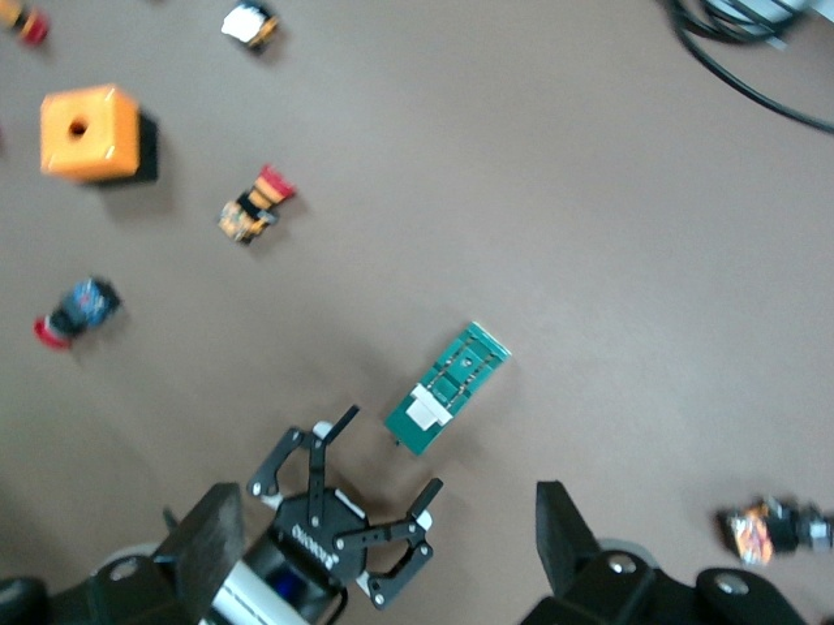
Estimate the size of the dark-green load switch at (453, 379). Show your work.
Actual size ≈ 12.1 cm
Endpoints: (399, 441), (492, 336)
Size in pixels = √((492 - 399)² + (441 - 336)²) = 140 px
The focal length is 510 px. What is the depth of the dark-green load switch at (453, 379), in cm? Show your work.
Distance = focal length × actual size / size in pixels = 510 × 12.1 / 140 = 44.1 cm
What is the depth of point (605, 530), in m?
0.427
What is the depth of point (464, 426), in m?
0.455
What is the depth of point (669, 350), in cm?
43.1
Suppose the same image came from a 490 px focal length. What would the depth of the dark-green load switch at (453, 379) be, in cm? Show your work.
Distance = focal length × actual size / size in pixels = 490 × 12.1 / 140 = 42.4 cm
